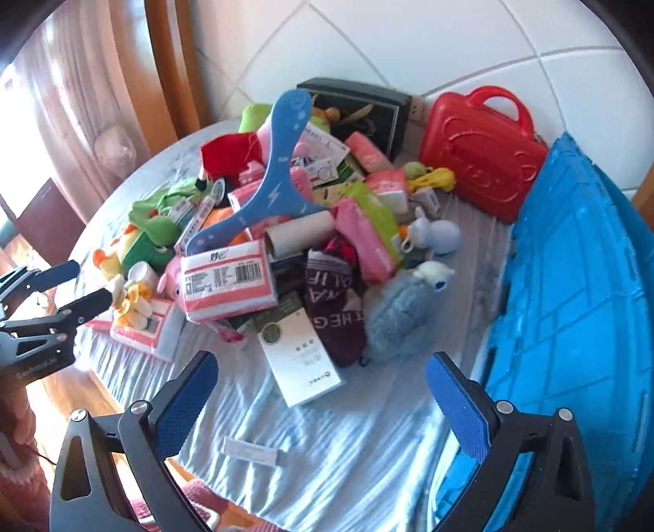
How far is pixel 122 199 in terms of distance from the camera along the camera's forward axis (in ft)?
1.666

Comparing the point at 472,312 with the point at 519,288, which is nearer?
the point at 519,288

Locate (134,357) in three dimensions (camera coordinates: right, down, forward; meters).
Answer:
(-0.309, 0.127, 0.312)

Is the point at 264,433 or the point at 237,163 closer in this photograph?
the point at 264,433

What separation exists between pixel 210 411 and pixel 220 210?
292mm

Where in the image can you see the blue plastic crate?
(572, 287)

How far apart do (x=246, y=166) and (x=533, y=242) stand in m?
0.437

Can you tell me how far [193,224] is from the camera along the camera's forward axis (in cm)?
33.4

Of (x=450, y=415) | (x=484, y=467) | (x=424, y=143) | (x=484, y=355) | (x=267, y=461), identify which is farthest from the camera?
(x=424, y=143)

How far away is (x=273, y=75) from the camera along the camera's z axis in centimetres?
57.3

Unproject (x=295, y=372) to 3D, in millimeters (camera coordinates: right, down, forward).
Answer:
(-33, 110, 285)

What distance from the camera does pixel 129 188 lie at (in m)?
0.531

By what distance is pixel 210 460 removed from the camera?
0.247 meters

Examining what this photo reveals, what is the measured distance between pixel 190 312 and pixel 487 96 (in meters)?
0.613

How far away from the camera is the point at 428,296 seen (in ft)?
0.967

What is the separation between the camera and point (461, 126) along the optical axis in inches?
14.40

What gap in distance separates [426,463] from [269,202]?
0.403 meters

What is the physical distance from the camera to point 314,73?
528 millimetres
